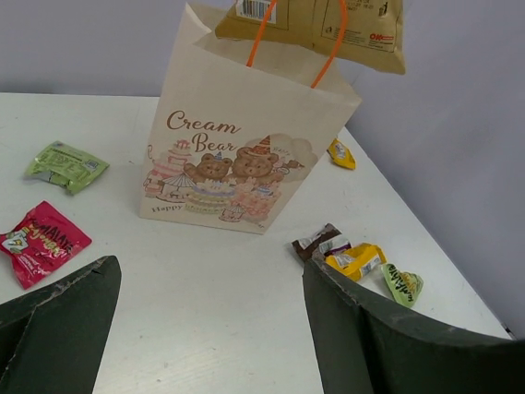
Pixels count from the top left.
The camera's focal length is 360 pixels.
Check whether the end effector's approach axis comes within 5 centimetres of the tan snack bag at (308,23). no
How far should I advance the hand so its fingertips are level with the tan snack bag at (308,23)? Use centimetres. 28.9 centimetres more.
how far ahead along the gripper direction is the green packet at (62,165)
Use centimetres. Roughly 31.3 centimetres ahead of the tips.
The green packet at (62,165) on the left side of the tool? yes
